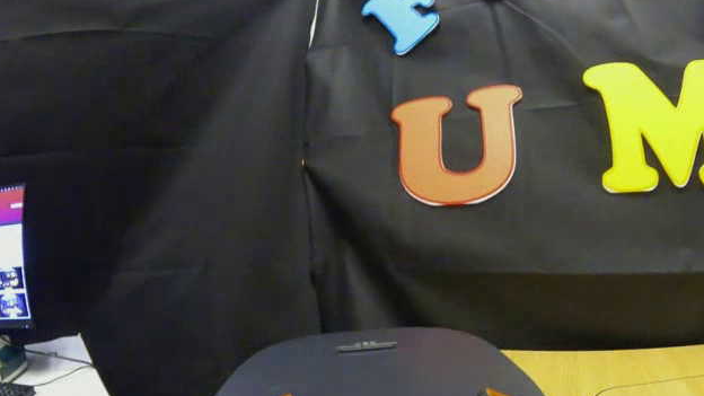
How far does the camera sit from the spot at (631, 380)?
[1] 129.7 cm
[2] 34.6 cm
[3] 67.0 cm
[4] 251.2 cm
[2]
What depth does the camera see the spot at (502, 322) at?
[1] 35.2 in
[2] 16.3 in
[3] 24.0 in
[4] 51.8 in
[3]
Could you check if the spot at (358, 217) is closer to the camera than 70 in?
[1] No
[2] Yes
[2]
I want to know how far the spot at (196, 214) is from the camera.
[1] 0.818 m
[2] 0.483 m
[1]
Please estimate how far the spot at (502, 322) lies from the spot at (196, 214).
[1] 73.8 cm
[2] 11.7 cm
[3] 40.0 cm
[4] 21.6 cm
[1]
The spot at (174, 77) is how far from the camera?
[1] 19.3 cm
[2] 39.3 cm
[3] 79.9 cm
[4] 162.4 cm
[3]
